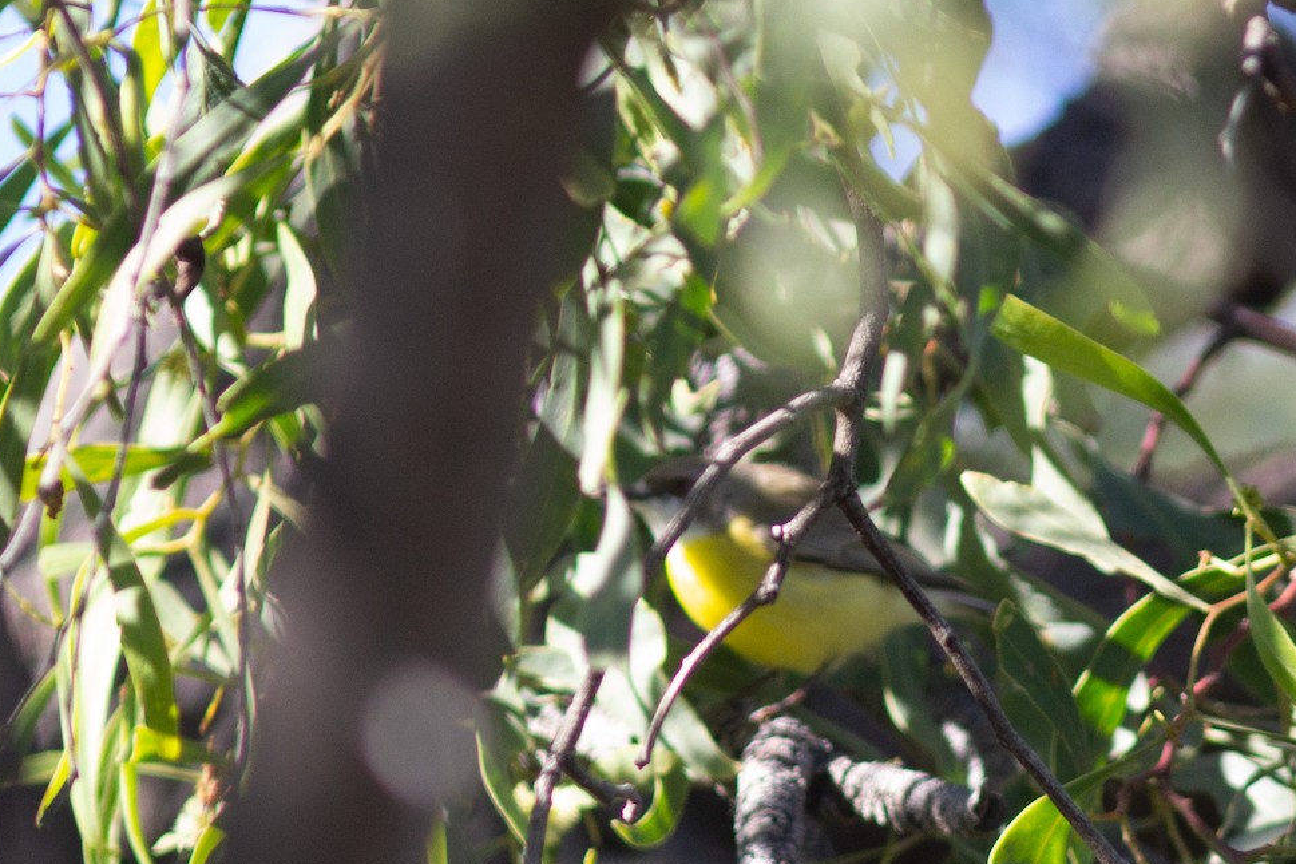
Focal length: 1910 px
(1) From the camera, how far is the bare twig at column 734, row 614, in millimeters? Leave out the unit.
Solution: 429
